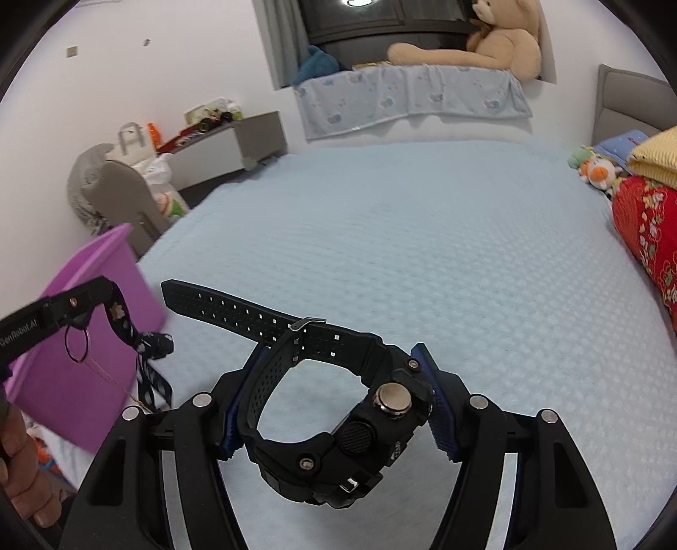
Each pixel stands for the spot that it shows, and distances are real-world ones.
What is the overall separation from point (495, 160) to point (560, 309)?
73.0 cm

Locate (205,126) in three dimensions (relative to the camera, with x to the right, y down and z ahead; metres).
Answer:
(-0.621, -0.747, 0.904)

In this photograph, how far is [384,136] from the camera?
43.43 inches

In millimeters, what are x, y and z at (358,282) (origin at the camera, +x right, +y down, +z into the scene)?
(27, -9, 373)

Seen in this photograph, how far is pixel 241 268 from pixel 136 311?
0.216m

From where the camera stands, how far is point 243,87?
996mm

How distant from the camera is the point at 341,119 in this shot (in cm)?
107.6

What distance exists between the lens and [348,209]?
56.6cm

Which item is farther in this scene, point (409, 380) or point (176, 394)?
point (176, 394)

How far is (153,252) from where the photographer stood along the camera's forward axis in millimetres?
650

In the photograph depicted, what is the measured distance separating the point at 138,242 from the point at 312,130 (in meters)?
1.007

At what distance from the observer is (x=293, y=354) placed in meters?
0.106

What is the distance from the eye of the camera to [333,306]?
348 millimetres

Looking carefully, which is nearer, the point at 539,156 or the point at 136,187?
the point at 136,187

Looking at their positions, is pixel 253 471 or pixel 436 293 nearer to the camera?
pixel 253 471

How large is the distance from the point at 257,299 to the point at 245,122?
876mm

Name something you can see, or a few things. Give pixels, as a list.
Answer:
- black watch (339, 423)

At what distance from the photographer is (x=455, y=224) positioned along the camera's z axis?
45.0 centimetres
